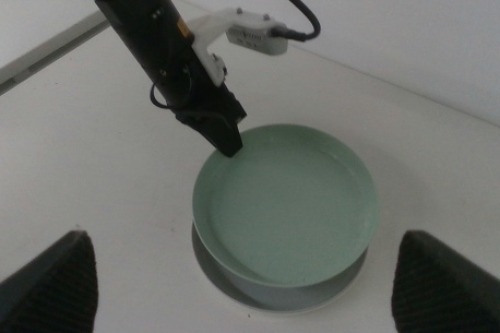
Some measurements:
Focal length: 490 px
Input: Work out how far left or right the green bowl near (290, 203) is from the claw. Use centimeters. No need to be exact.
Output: 7 centimetres to the right
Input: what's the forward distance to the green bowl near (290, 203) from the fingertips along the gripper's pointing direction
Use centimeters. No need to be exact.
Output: about 36 centimetres
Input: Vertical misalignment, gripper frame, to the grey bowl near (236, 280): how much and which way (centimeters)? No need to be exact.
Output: 23 centimetres down
